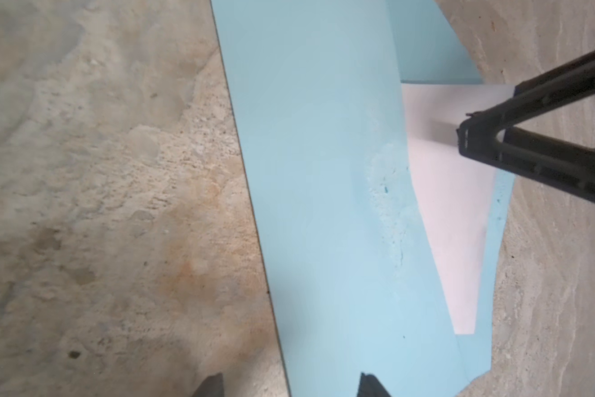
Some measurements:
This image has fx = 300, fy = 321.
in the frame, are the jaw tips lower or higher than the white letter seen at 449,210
lower
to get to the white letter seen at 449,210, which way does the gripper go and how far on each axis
0.100 m to the right, 0.008 m up, 0.105 m forward
